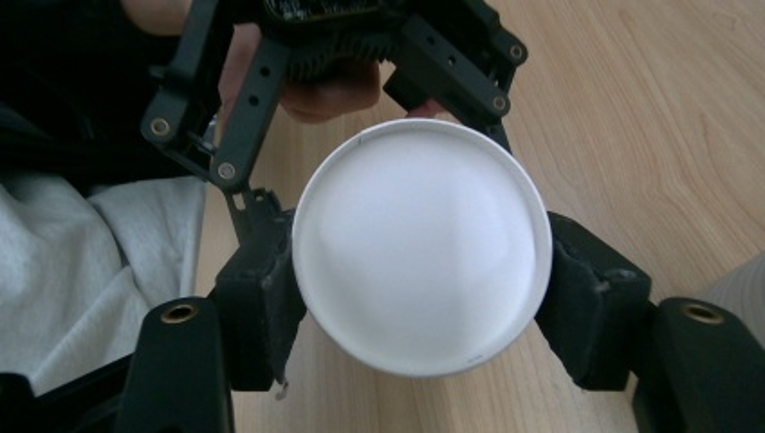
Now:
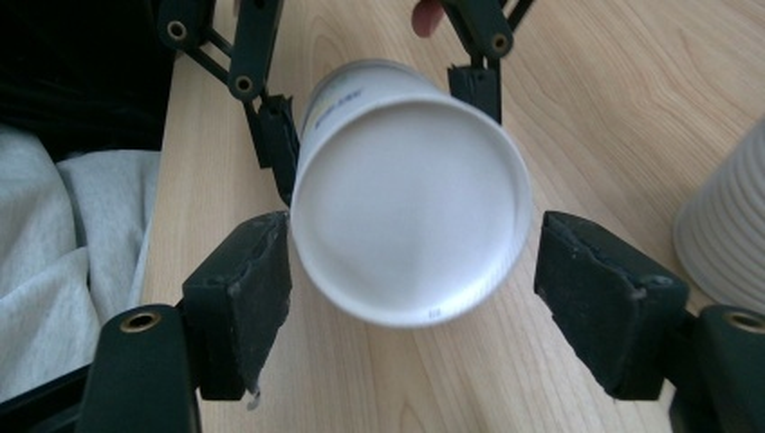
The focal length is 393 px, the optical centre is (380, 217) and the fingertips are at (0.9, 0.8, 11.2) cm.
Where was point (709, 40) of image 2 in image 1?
[730, 129]
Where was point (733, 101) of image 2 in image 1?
[740, 201]
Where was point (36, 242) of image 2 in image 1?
[95, 264]
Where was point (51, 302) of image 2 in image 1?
[121, 312]
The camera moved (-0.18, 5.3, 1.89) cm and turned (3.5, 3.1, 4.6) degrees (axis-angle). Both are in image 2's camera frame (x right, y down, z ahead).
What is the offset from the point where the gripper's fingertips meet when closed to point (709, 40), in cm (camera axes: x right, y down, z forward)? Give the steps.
Match in image 1: (730, 129)
Lens distortion: small
With the camera's turn undone = (730, 129) rotated by (-3.5, -3.1, -4.6) degrees = (683, 132)
Shift in y = 132 − 40 = 92 px
Pixels from centre = 132 − 217 = -85 px
Depth = (focal length × move down − pixels from centre × move ahead) / shift = (393 × 5.3 − (-85) × 1.89) / 92 = (2082.9 − (-160.65)) / 92 = 2243.55 / 92 = 24.4 cm
Right of the camera ≈ 20.7 cm
Down from the camera ≈ -11.0 cm
Offset = (right, down, depth) − fingertips = (20.7, -11.0, 24.4) − (0.9, 0.8, 11.2) = (19.8, -11.8, 13.2) cm
If I closed now, would that point be between the fingertips? no
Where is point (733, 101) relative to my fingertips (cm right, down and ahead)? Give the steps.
Match in image 1: (740, 201)
Lens distortion: small
With the camera's turn undone = (740, 201) rotated by (-3.5, -3.1, -4.6) degrees = (700, 199)
Shift in y = 199 − 101 = 98 px
Pixels from centre = 199 − 217 = -18 px
Depth = (focal length × move down − pixels from centre × move ahead) / shift = (393 × 5.3 − (-18) × 1.89) / 98 = (2082.9 − (-34.02)) / 98 = 2116.92 / 98 = 21.6 cm
Right of the camera ≈ 19.6 cm
Down from the camera ≈ -6.4 cm
Offset = (right, down, depth) − fingertips = (19.6, -6.4, 21.6) − (0.9, 0.8, 11.2) = (18.7, -7.2, 10.4) cm
If I closed now, would that point be between the fingertips? no
